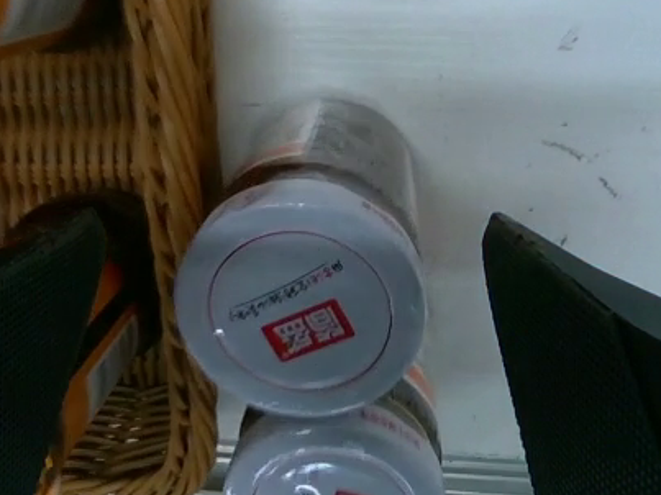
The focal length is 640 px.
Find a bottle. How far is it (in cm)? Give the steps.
Position in the image: (302, 305)
Endpoints: (179, 270), (415, 247)
Apparent span = sqrt((415 - 179)^2 + (270 - 247)^2) = 237 px
Actual span: about 5.6 cm
Depth = focal length * actual span / apparent span = 640 * 5.6 / 237 = 15.1 cm
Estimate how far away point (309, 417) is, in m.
0.163
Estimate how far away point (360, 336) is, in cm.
15.3
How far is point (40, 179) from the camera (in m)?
0.246
